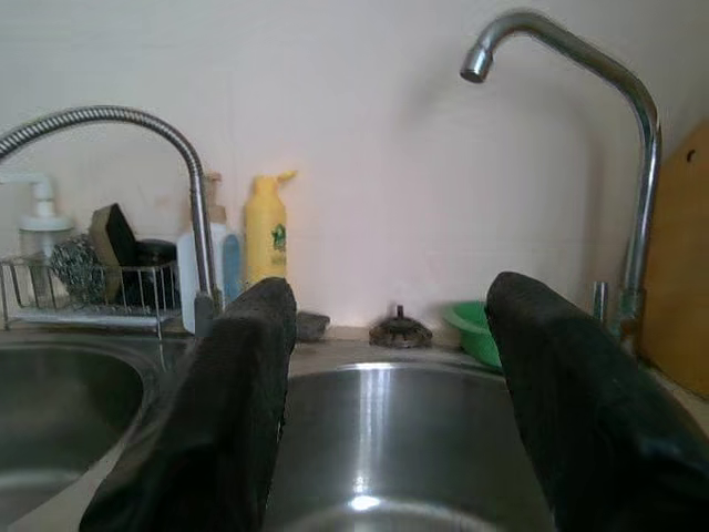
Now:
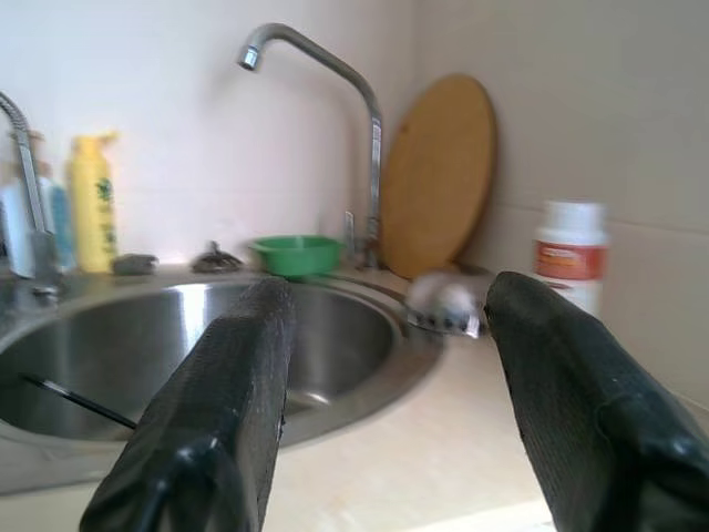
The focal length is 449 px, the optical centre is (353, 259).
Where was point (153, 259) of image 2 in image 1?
[326, 322]
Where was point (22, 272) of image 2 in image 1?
[189, 327]
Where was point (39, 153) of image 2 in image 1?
[217, 196]
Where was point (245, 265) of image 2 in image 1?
[437, 340]
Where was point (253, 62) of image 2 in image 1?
[479, 68]
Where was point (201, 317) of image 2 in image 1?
[381, 414]
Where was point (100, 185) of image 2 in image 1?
[273, 232]
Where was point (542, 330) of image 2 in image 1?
on the gripper
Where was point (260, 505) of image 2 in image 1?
on the gripper
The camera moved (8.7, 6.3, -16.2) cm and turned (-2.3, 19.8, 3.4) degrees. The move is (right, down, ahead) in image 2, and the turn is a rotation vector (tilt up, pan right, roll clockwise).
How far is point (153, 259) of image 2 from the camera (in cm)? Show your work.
Match in image 1: (326, 322)
Lens distortion: small
Without the rotation = (326, 322) rotated by (2.3, -19.8, -3.4) degrees = (165, 315)
Parallax in y = 315 - 259 = 56 px
Pixels from centre = 315 - 259 = 56 px
Depth = (focal length * move down - pixels from centre * move ahead) / parallax = (449 * 6.3 - 56 * (-16.2)) / 56 = (2828.7 - (-907.2)) / 56 = 3735.9 / 56 = 66.7 cm
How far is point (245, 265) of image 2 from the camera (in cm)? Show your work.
Match in image 1: (437, 340)
Lens distortion: small
Without the rotation = (437, 340) rotated by (2.3, -19.8, -3.4) degrees = (284, 320)
Parallax in y = 320 - 265 = 55 px
Pixels from centre = 320 - 259 = 61 px
Depth = (focal length * move down - pixels from centre * move ahead) / parallax = (449 * 6.3 - 61 * (-16.2)) / 55 = (2828.7 - (-988.2)) / 55 = 3816.9 / 55 = 69.4 cm
